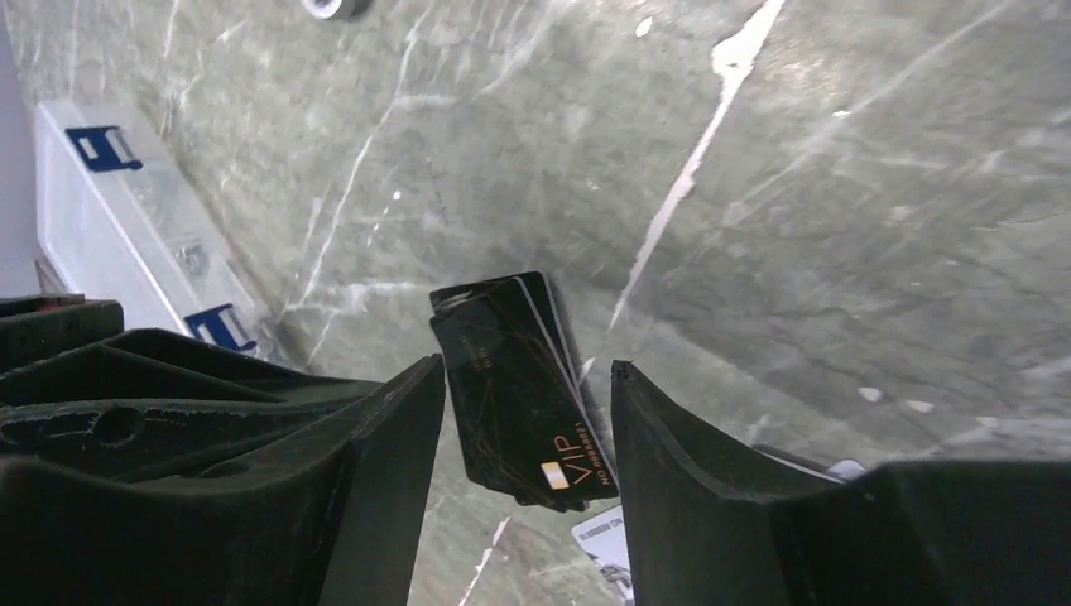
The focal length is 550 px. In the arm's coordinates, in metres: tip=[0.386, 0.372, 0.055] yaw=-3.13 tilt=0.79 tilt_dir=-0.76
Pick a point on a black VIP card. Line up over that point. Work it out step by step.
Black VIP card: at (529, 447)
Spot straight below the gripper: (600, 323)
Error right in the picture: about -0.028 m
Error up in the picture: about -0.057 m
Picture right, in the arm's axes = (cos(yaw), sin(yaw)) = (cos(-3.13), sin(-3.13)) = (-1.000, -0.012)
Picture up, in the arm's axes = (-sin(yaw), cos(yaw)) = (0.012, -1.000)
Move = error right * picture right + error up * picture up = -0.028 * (-1.000, -0.012) + (-0.057) * (0.012, -1.000) = (0.027, 0.057) m
Target = tip + move = (0.386, 0.372) + (0.027, 0.057) = (0.413, 0.429) m
Distance to move = sqrt(0.027^2 + 0.057^2) = 0.063 m
Lined up to begin with (within 0.02 m)? 0.063 >= 0.02, so no
